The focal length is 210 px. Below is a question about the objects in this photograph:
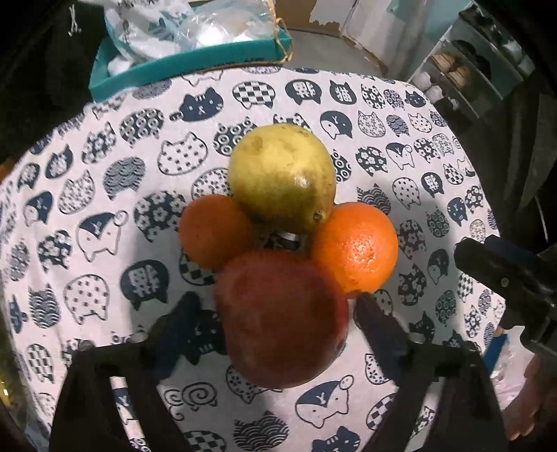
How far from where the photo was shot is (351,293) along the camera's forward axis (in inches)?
4.58

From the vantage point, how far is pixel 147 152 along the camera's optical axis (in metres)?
0.141

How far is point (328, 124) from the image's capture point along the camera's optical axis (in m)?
0.189

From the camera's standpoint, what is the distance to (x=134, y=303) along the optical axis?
117mm

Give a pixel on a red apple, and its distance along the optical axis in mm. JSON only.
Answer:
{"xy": [282, 320], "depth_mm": 74}

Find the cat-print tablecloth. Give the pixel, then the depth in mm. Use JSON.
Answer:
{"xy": [104, 216], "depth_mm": 123}

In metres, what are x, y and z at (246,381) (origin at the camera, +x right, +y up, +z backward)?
(-0.021, -0.099, -0.119)

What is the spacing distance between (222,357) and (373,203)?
0.582ft

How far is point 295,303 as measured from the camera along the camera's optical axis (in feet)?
0.254

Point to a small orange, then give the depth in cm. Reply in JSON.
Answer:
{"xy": [214, 231], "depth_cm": 10.7}

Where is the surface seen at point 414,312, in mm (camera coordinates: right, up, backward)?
(125, -71, -156)

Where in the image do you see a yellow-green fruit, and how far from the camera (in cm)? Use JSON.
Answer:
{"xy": [282, 177], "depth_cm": 10.2}

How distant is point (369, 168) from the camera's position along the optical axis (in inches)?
7.53

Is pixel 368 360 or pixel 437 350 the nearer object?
pixel 437 350

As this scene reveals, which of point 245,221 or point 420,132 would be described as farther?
point 420,132

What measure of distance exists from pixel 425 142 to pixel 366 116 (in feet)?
0.313

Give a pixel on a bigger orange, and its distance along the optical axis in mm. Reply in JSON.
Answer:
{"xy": [355, 247], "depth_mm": 111}

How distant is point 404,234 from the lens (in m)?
0.179

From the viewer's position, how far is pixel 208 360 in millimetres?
119

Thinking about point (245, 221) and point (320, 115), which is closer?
point (245, 221)

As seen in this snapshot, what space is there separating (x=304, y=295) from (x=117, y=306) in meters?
0.128

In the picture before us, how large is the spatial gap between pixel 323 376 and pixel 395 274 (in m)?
0.105
